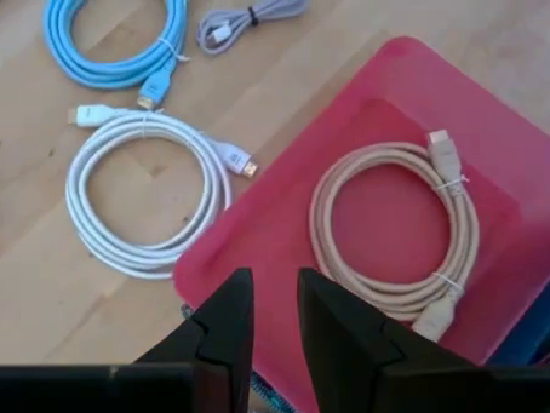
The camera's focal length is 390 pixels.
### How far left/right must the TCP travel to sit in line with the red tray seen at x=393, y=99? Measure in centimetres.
right 12.7 centimetres

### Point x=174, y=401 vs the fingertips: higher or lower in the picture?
lower

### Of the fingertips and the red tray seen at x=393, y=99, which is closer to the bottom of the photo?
the fingertips

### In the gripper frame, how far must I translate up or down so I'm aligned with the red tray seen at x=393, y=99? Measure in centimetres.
up 3.1 centimetres

